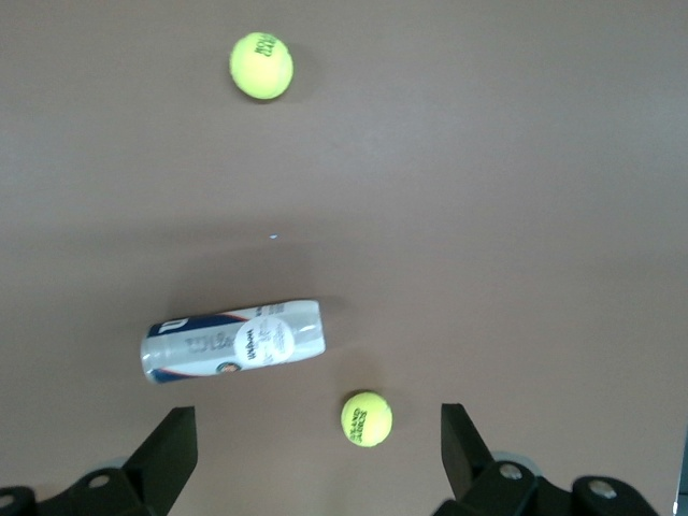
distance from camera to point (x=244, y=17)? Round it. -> 19 inches.
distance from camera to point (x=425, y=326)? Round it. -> 23 inches.
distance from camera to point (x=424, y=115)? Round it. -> 21 inches.
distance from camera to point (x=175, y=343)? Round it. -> 19 inches.
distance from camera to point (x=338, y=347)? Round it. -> 23 inches.
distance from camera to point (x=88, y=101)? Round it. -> 19 inches.
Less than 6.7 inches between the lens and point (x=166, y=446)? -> Yep.
